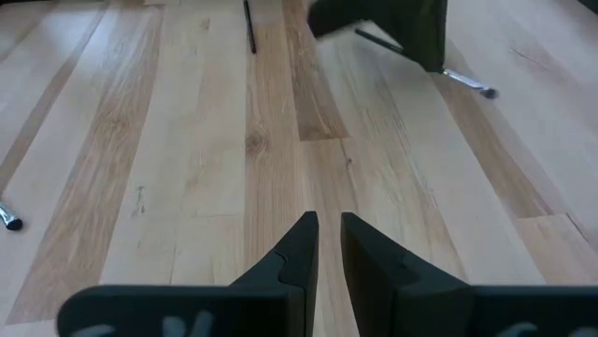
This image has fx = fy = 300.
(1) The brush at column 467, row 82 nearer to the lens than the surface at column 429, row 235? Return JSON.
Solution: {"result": false}
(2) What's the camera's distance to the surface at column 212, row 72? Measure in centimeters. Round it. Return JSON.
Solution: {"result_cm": 30}
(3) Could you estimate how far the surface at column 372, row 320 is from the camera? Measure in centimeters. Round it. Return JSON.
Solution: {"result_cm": 7}
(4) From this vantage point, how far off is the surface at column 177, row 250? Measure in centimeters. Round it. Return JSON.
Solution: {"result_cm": 19}
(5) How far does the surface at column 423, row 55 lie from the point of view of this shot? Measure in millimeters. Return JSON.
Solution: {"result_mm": 250}
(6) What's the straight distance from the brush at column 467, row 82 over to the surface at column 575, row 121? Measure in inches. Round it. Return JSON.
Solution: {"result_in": 3}
